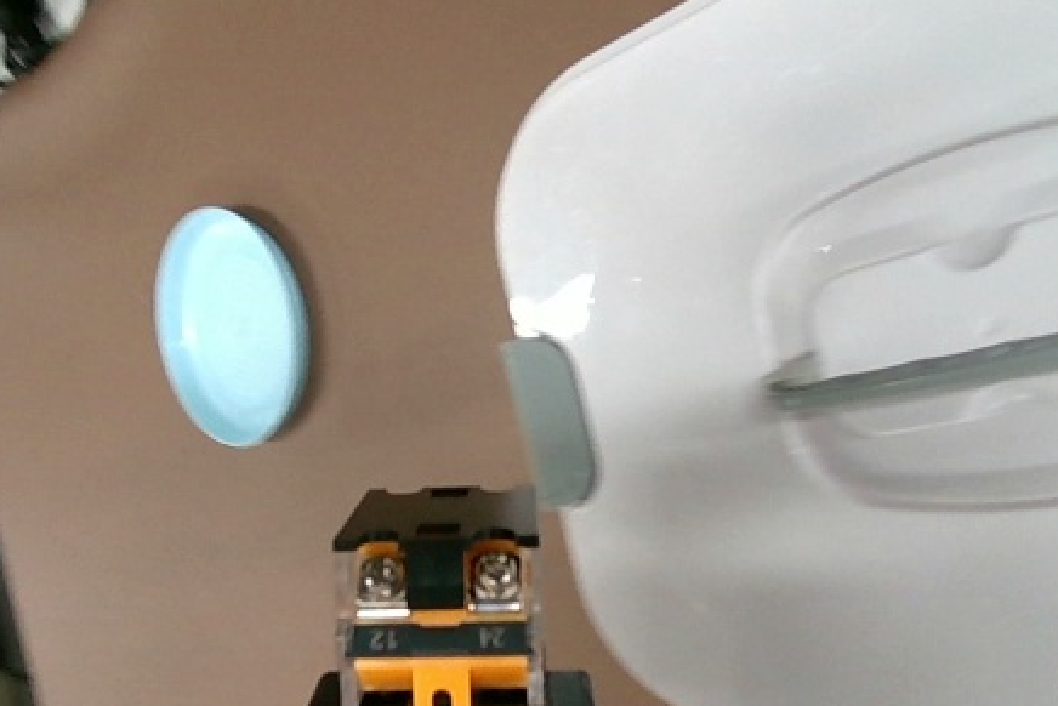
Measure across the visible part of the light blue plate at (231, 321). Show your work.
True size ≈ 18.0 cm
Edges: (232, 212), (232, 445)
Size in the image = 445 − 212 = 233 px
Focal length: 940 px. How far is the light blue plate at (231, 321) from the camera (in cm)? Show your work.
Depth = focal length × true size ÷ size in the image = 940 × 18.0 ÷ 233 = 72.6 cm
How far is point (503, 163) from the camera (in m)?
0.543
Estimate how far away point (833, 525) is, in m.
0.282
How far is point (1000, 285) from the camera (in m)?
0.243
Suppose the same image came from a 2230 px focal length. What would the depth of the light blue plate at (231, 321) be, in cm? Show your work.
Depth = focal length × true size ÷ size in the image = 2230 × 18.0 ÷ 233 = 172.3 cm
